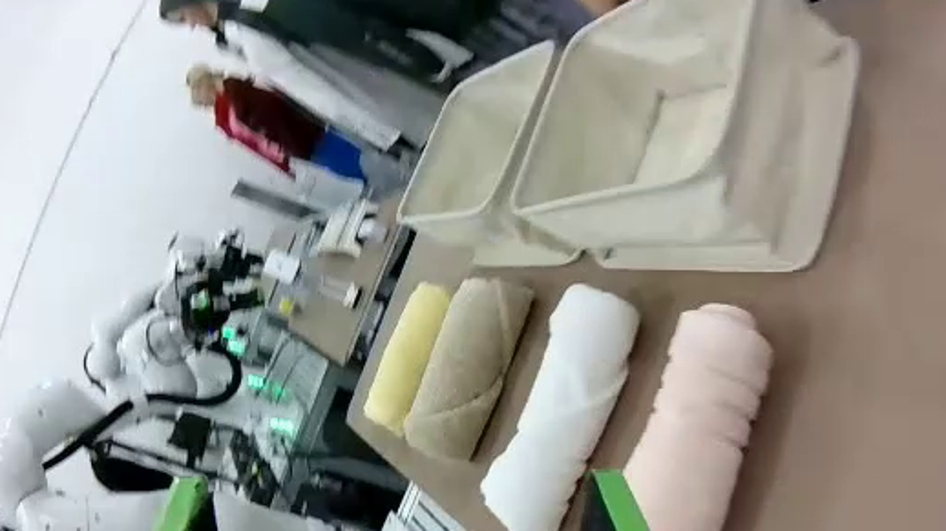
Q: how big is the beige towel at pixel (483, 323) lengthwise
A: Measured along its longest side, the beige towel at pixel (483, 323) is about 21 centimetres.
Q: Tell me how wide the beige towel at pixel (483, 323) is.
A: To fit around the beige towel at pixel (483, 323), the fingers should spread 9 centimetres.
Q: Tell me how far into the scene the pale yellow towel at pixel (409, 345) sits, measured from the camera.
A: In camera coordinates, the pale yellow towel at pixel (409, 345) has a depth of 91 centimetres.
